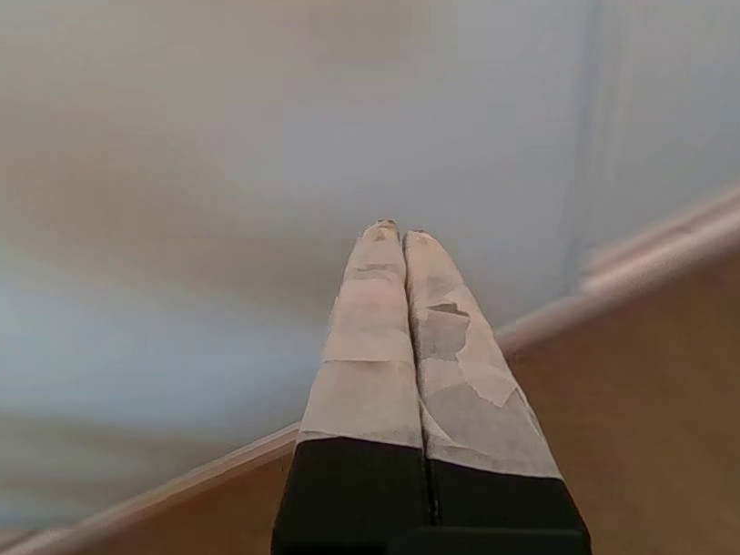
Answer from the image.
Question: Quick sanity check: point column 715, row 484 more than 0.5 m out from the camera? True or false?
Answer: true

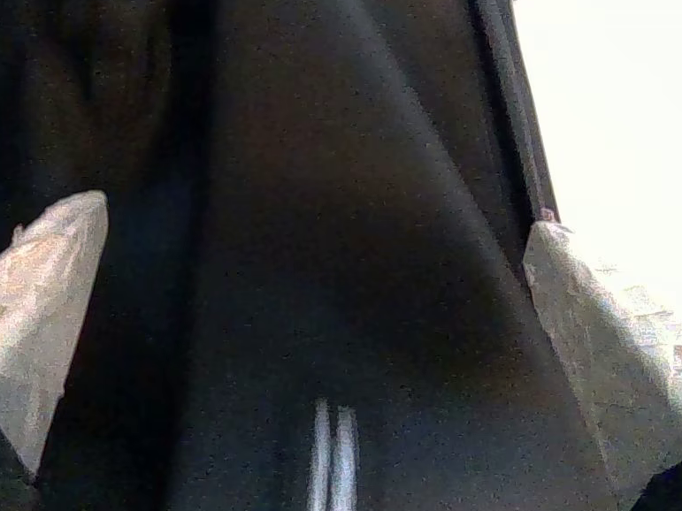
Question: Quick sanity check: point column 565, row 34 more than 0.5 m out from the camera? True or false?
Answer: false

